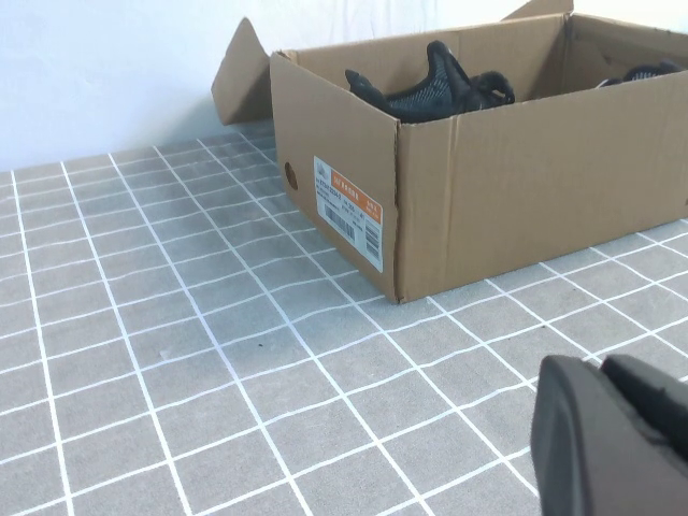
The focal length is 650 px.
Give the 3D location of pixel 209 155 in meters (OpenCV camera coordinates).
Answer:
(-0.140, -0.125, 0.695)

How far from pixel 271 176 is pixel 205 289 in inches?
8.25

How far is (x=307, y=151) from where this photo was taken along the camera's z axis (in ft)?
1.660

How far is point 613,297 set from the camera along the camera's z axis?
43.7 centimetres

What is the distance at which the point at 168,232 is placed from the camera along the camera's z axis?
0.542 meters

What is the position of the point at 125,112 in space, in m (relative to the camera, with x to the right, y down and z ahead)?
(-0.226, -0.169, 0.691)

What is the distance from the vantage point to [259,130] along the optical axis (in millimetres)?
759

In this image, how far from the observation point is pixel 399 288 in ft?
1.411

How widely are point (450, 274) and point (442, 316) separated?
0.114ft

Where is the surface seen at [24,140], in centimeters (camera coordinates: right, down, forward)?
(-31.8, -13.3, 66.1)

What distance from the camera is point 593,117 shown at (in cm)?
42.7

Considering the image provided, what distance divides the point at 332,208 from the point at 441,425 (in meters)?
0.205

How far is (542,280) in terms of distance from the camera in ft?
1.504

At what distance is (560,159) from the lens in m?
0.433

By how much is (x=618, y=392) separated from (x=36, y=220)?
1.847ft

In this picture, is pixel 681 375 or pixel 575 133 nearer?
pixel 681 375

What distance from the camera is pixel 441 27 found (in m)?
0.793

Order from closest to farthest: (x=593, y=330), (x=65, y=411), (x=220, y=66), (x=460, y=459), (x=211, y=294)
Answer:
(x=460, y=459) < (x=65, y=411) < (x=593, y=330) < (x=211, y=294) < (x=220, y=66)

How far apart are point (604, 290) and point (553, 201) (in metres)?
0.070

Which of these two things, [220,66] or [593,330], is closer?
[593,330]

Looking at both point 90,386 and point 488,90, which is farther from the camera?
point 488,90

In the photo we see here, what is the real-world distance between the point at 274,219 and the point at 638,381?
18.52 inches

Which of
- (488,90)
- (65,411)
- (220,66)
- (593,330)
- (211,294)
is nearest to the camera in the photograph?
(65,411)
